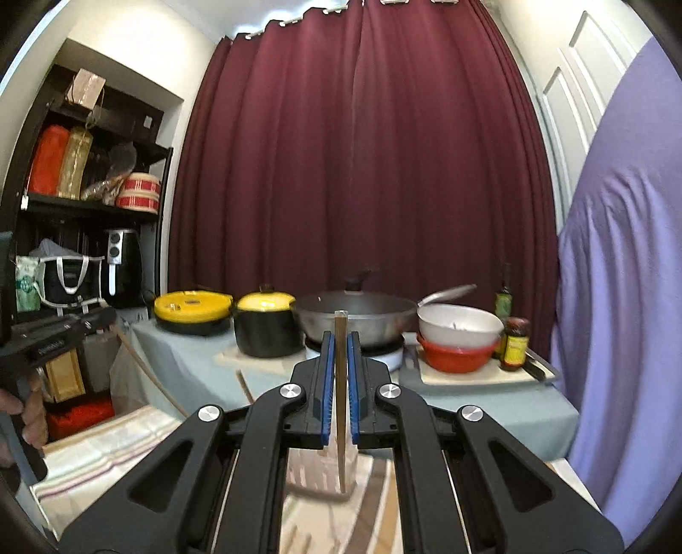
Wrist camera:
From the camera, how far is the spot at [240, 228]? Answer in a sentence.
The spot at [240, 228] has a depth from the camera of 1106 mm.
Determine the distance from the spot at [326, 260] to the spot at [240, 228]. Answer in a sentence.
A straight line from the spot at [326, 260] to the spot at [240, 228] would be 421 mm long.
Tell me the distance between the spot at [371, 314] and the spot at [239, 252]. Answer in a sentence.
The spot at [371, 314] and the spot at [239, 252] sit about 802 mm from each other.
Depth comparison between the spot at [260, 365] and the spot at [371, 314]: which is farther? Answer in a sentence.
Checking the spot at [260, 365] against the spot at [371, 314], the farther from the camera turns out to be the spot at [260, 365].
